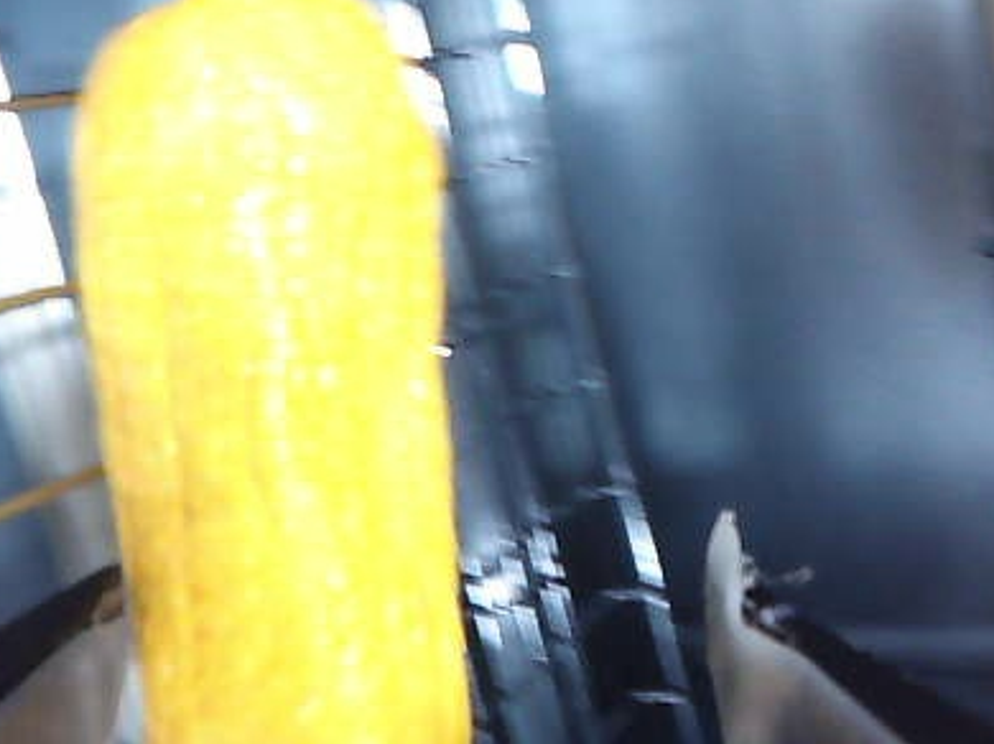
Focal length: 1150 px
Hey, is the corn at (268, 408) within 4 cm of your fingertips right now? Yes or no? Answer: yes
